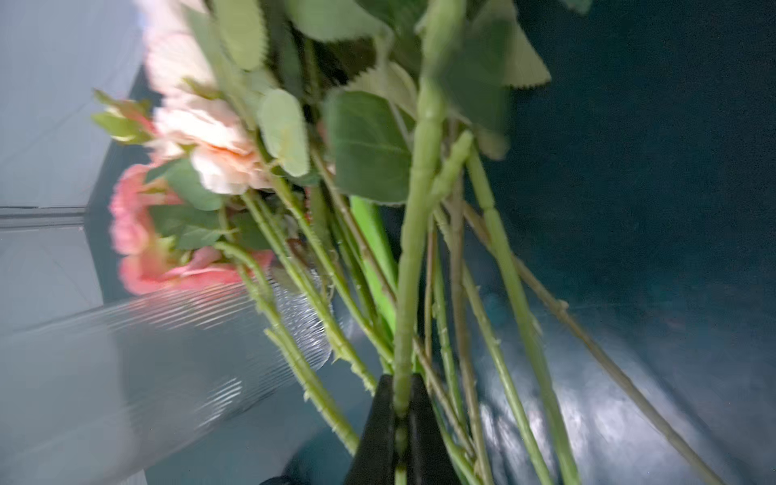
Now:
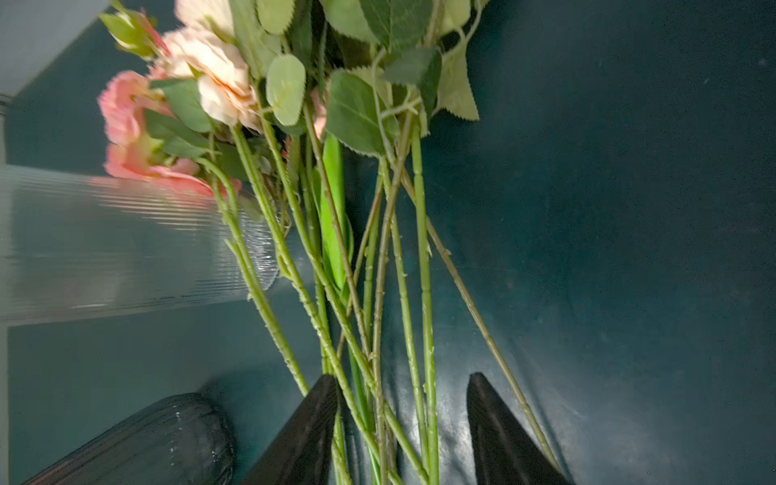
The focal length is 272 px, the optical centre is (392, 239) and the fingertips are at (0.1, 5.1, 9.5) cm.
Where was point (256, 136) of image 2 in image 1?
[273, 193]
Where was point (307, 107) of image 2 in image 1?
[315, 149]
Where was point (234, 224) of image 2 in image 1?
[271, 309]
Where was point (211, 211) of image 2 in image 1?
[243, 301]
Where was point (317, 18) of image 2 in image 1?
[293, 30]
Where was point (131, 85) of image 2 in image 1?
[135, 182]
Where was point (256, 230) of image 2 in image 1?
[297, 303]
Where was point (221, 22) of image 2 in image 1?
[201, 78]
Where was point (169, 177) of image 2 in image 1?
[190, 276]
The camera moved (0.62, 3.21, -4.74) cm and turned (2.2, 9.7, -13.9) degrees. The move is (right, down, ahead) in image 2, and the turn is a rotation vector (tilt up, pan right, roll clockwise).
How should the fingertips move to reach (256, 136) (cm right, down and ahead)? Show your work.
Same point in image 1: (273, 193)
Lens distortion: small, but non-square pixels can throw off triangulation
Depth ~ 21.7 cm
Right of the camera ~ -10.9 cm
Down from the camera ~ -7.6 cm
From the fingertips = (right, down, depth) - fingertips = (-10.9, -7.6, 21.7) - (0.1, 5.1, 9.5) = (-11.0, -12.7, 12.2) cm
Between the fingers? no
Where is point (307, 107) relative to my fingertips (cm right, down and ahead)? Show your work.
Same point in image 1: (315, 149)
Lens distortion: small, but non-square pixels can throw off triangulation
Depth ~ 17.8 cm
Right of the camera ~ -5.6 cm
Down from the camera ~ -8.0 cm
From the fingertips = (right, down, depth) - fingertips = (-5.6, -8.0, 17.8) - (0.1, 5.1, 9.5) = (-5.7, -13.1, 8.3) cm
Between the fingers? no
